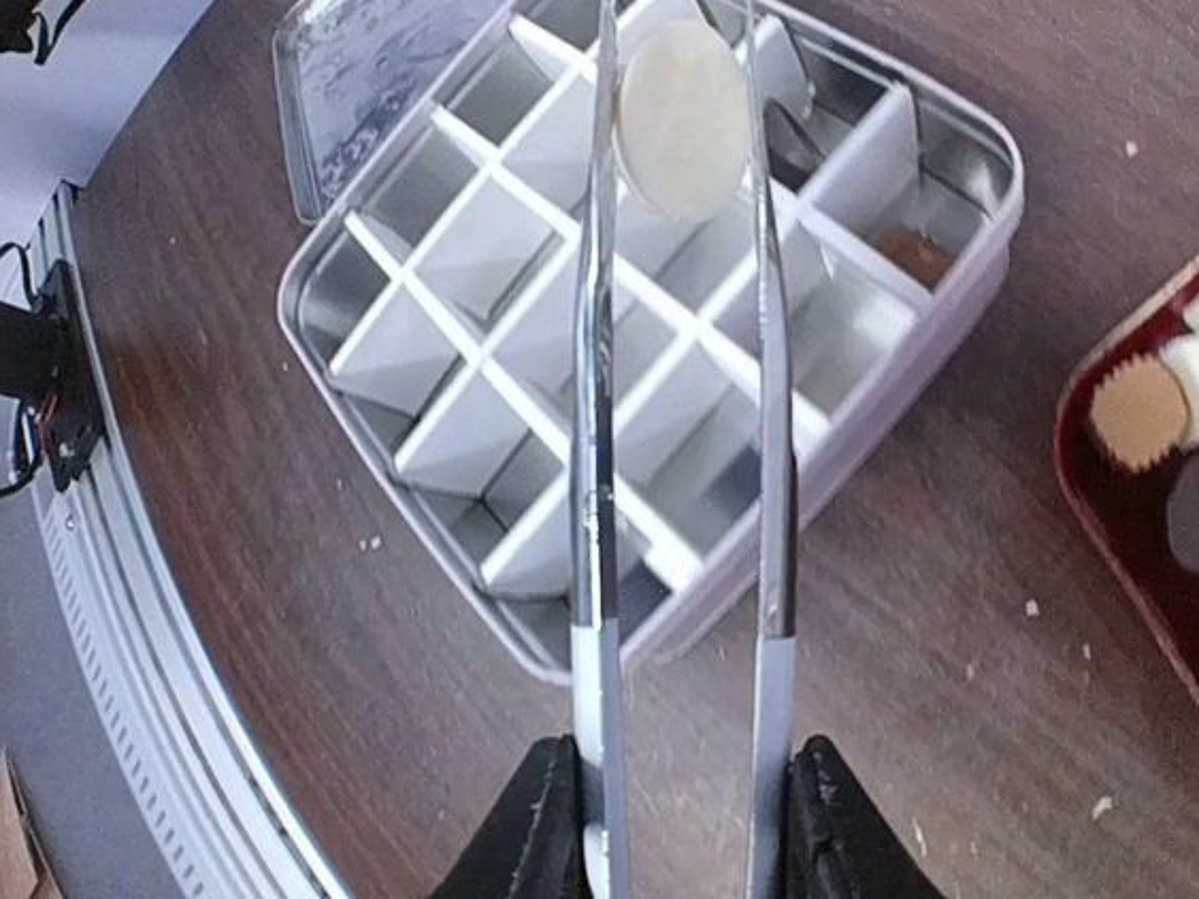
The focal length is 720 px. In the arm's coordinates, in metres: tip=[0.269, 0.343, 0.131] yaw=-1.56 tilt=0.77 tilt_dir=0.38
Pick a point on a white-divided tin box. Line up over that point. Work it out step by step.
White-divided tin box: pixel (437, 165)
Going straight down, the gripper lands at: (684, 768)
Gap right in the picture ≈ -0.117 m
Gap up in the picture ≈ 0.173 m
Picture right, in the arm's axes = (cos(yaw), sin(yaw)) = (cos(-1.56), sin(-1.56)) = (0.011, -1.000)
Picture up, in the arm's axes = (-sin(yaw), cos(yaw)) = (1.000, 0.011)
Move = gap right × picture right + gap up × picture up = -0.117 × (0.011, -1.000) + 0.173 × (1.000, 0.011) = (0.172, 0.119) m
Goal = tip + move = (0.269, 0.343) + (0.172, 0.119) = (0.441, 0.462) m
Distance to move = √(0.172² + 0.119²) = 0.209 m
Lined up before the move (within 0.02 m)? 0.209 ≥ 0.02, so no
